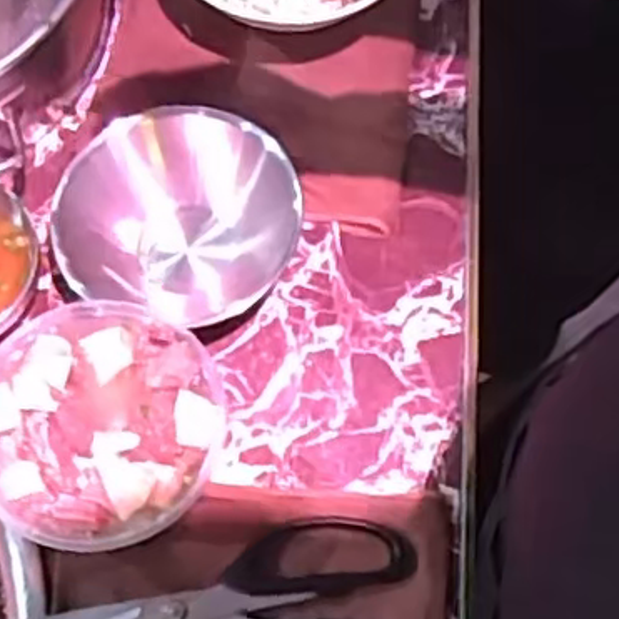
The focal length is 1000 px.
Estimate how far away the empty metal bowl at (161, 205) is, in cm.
63.6
